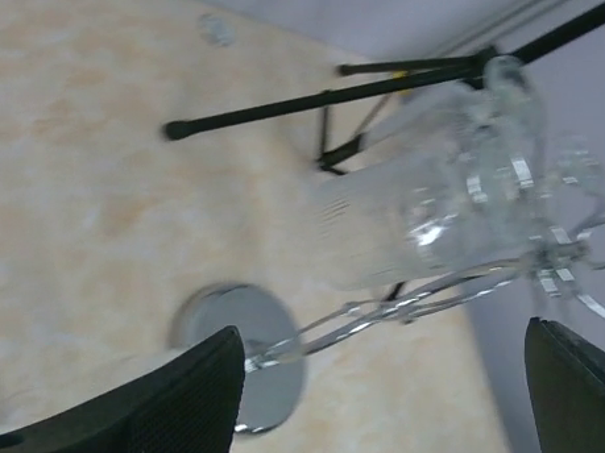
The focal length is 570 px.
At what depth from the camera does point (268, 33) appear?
0.759 meters

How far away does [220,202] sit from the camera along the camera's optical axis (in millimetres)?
606

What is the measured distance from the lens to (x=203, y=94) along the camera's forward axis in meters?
0.643

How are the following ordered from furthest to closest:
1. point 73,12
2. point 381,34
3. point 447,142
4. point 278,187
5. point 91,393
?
point 381,34, point 278,187, point 73,12, point 91,393, point 447,142

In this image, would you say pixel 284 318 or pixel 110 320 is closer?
pixel 110 320

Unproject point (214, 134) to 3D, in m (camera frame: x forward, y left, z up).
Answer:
(0.632, 0.090, 0.096)

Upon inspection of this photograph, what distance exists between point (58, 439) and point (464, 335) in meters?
0.841

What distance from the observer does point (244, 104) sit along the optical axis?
683 mm

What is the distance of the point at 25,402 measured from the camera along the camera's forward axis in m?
0.420

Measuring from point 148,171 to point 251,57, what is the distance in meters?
0.238

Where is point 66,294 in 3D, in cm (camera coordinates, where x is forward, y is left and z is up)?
(46.6, 17.8, -5.3)

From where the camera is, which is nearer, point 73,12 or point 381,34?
point 73,12

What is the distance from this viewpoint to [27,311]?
44.2cm

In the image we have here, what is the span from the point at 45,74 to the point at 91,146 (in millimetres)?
68

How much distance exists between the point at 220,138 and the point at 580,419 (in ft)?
1.872

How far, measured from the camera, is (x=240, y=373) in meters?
0.147

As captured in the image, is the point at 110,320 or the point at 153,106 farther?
the point at 153,106

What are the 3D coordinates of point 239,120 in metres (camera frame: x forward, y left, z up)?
(0.574, 0.058, 0.102)

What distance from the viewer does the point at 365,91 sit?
55.8cm

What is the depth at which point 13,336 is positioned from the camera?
43.0 centimetres

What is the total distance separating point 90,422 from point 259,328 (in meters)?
0.475

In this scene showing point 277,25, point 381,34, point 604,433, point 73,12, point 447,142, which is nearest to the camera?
point 604,433

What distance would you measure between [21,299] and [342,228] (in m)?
0.257
